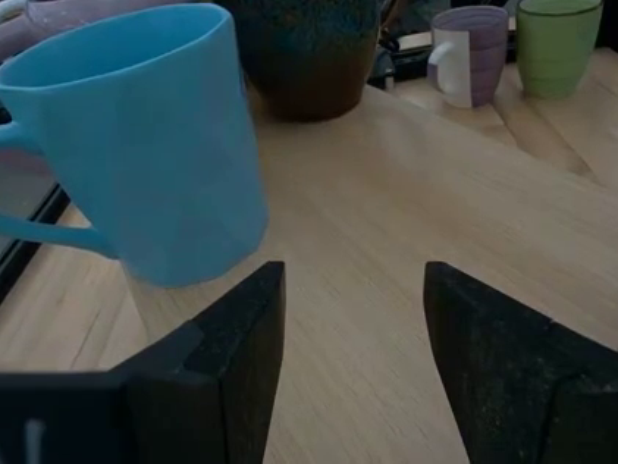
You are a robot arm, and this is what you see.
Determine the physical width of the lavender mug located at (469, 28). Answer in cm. 8.7 centimetres
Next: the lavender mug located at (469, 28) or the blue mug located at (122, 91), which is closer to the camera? the blue mug
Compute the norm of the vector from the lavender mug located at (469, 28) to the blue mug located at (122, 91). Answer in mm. 479 millimetres
